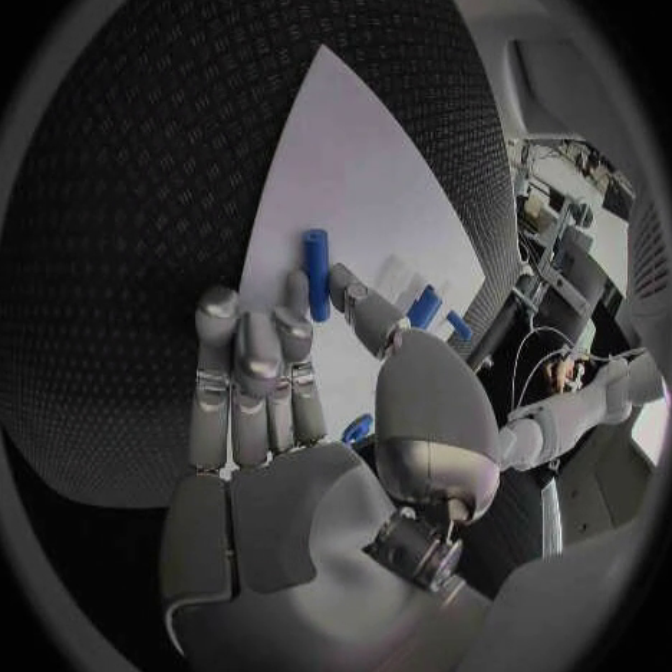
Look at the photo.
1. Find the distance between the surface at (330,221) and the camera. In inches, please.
~4.4 inches
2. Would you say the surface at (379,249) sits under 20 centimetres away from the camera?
yes
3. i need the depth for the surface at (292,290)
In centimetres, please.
~11.5 centimetres
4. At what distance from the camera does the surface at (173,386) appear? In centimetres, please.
~11.8 centimetres
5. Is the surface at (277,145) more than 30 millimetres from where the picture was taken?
yes
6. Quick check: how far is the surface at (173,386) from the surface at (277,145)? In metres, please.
~0.155 metres
